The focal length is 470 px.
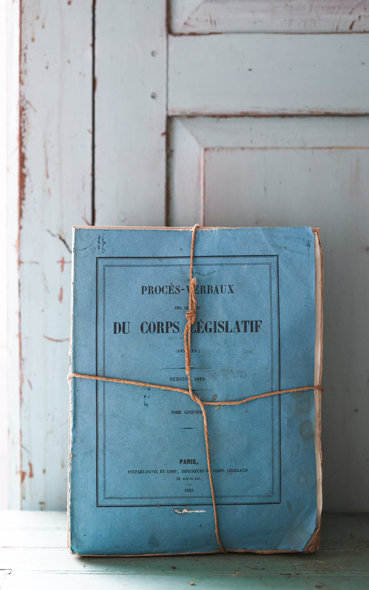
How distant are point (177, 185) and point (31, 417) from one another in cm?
39

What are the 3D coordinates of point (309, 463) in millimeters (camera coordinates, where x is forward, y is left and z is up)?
(527, -142, -192)

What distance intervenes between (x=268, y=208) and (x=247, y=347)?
221 millimetres

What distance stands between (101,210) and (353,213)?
35cm

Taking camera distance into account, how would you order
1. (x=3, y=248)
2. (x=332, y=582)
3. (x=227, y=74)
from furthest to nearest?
1. (x=3, y=248)
2. (x=227, y=74)
3. (x=332, y=582)

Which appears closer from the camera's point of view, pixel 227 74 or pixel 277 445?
pixel 277 445

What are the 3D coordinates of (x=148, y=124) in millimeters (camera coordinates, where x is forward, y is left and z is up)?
(654, 50, 237)

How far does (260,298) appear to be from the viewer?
1.76 ft

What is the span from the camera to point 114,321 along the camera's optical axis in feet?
1.76

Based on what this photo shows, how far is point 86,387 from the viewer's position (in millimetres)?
526

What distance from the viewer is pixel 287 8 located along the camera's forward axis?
640 millimetres

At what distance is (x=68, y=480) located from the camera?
516 mm

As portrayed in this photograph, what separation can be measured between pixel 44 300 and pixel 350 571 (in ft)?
1.65

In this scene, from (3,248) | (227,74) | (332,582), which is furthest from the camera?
(3,248)

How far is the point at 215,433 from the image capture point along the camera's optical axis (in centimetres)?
53

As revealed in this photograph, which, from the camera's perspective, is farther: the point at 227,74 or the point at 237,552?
the point at 227,74

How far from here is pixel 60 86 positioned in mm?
656

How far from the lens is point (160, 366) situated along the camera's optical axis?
53 cm

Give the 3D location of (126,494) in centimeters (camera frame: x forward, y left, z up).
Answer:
(52, 7, -22)

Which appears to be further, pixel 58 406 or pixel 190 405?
pixel 58 406

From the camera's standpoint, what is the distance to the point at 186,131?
66 centimetres

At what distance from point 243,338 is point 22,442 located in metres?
0.36

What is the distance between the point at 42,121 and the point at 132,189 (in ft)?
0.52
